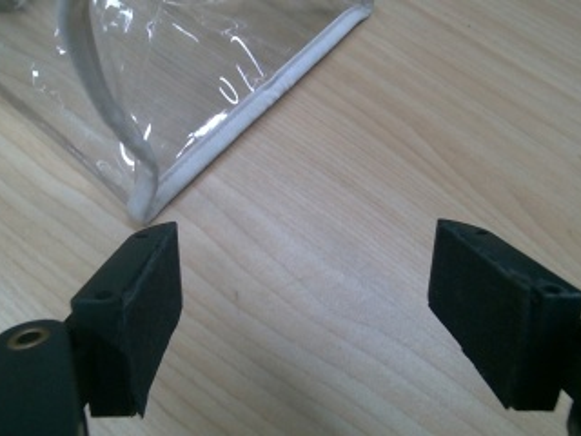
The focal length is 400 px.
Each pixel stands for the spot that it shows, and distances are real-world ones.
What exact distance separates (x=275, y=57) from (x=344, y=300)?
0.141 meters

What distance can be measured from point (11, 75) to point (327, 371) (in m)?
0.201

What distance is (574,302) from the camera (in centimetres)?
6.6

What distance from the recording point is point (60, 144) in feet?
0.572

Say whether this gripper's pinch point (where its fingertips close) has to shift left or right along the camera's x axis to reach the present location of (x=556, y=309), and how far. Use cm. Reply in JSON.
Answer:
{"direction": "right", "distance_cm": 4.0}

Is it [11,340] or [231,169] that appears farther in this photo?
[231,169]

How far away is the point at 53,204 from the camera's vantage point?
0.161 metres

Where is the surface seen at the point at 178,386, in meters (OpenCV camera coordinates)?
(-0.040, 0.061, 0.140)

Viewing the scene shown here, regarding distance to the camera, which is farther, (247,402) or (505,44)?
(505,44)

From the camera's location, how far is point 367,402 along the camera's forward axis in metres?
0.150

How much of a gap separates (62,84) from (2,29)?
5.0 centimetres

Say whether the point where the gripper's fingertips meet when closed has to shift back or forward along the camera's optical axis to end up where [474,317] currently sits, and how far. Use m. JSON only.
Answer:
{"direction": "back", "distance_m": 0.030}

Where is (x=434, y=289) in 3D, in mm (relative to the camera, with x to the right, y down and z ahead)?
(35, 17, 98)

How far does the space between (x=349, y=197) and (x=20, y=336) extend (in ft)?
0.493

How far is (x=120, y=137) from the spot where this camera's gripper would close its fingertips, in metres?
0.069

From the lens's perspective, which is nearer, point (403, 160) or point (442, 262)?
point (442, 262)

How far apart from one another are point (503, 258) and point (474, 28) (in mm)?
249

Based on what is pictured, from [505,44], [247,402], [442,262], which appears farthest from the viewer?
[505,44]

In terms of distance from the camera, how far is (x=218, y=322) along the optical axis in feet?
0.501

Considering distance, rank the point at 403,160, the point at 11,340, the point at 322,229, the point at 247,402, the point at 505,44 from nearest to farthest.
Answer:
the point at 11,340
the point at 247,402
the point at 322,229
the point at 403,160
the point at 505,44

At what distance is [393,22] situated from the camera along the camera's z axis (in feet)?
0.841

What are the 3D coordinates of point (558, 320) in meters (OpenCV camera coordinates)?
(0.044, 0.017, 0.067)

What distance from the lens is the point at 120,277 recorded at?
0.070m

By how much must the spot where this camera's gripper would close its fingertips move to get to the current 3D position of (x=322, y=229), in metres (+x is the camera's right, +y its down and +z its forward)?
(0.010, -0.001, 0.067)

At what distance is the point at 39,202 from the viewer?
16.1 cm

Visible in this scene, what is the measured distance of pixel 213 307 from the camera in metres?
0.155

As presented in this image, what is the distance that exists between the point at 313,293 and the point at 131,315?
10.7 cm
